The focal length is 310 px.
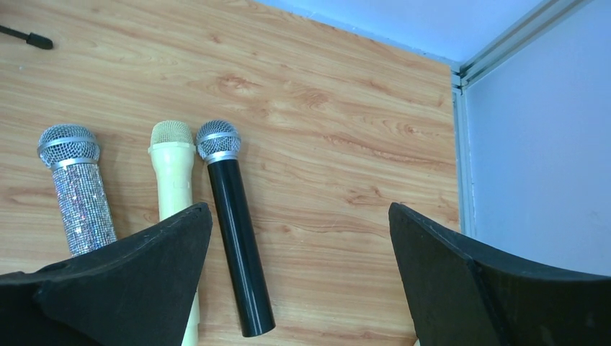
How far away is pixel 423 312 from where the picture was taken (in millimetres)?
105

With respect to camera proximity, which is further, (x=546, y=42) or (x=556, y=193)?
(x=546, y=42)

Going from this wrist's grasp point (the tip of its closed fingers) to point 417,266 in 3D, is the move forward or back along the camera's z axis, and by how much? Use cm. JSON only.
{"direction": "back", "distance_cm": 4.0}

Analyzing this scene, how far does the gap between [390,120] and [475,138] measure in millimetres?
191

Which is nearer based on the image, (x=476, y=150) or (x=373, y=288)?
(x=373, y=288)

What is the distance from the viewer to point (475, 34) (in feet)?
1.705

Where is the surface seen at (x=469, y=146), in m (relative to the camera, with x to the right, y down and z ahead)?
(0.298, -0.044, 0.548)

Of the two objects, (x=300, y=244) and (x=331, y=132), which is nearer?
(x=300, y=244)

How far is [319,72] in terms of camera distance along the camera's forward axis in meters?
0.464

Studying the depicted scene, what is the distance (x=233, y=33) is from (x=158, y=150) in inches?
8.62

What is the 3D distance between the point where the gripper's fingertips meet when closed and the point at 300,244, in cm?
24.0

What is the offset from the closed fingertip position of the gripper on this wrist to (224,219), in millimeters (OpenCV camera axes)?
(-77, 34, 181)

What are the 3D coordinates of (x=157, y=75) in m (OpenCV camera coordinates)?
(-0.183, -0.121, 0.389)

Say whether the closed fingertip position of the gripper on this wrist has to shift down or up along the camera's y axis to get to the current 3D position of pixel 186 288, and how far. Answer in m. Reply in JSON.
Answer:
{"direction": "down", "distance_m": 0.025}

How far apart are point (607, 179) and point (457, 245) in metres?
0.407

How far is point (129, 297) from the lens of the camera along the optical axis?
0.076 meters

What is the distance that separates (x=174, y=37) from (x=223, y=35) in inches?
2.58

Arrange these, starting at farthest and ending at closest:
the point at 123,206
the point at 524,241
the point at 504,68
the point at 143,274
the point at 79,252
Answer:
the point at 504,68, the point at 524,241, the point at 123,206, the point at 79,252, the point at 143,274

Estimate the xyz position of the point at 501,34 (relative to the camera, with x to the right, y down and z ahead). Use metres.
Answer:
(0.335, -0.229, 0.513)

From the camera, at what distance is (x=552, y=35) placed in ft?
1.479

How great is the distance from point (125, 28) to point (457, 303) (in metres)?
0.468

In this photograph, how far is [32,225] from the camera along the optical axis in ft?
1.000

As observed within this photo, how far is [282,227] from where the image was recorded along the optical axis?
378 mm

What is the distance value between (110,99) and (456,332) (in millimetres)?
409

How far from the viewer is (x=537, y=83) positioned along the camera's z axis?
18.07 inches

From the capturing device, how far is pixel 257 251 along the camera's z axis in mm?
333

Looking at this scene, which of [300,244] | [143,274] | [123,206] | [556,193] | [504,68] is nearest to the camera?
[143,274]
